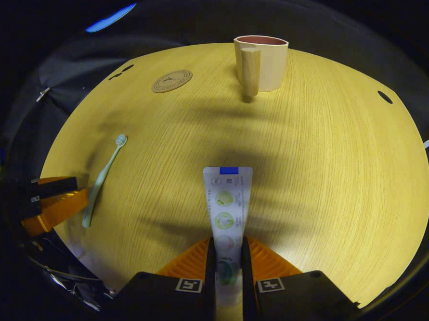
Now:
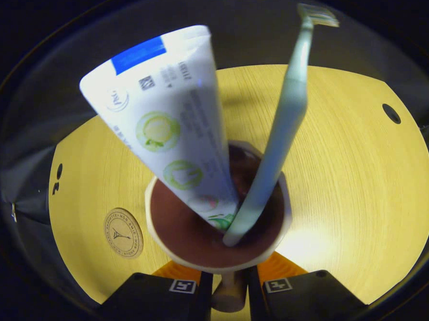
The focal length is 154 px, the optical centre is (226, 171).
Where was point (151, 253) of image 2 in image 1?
[188, 86]
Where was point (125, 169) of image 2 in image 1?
[199, 60]
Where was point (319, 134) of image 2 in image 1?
[320, 72]
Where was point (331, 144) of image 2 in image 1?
[325, 77]
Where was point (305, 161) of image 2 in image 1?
[306, 75]
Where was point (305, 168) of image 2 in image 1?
[306, 76]
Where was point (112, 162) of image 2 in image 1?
[189, 58]
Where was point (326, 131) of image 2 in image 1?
[325, 73]
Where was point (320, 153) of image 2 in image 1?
[317, 76]
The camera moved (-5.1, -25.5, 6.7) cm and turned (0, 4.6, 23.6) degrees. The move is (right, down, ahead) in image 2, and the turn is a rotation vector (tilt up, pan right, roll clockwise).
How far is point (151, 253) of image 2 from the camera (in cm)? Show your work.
In image 1: (188, 86)
Lens distortion: too large to triangulate
Estimated depth ≈ 16.2 cm
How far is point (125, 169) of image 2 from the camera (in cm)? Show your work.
In image 1: (199, 60)
Lens distortion: too large to triangulate
Estimated depth ≈ 20.8 cm
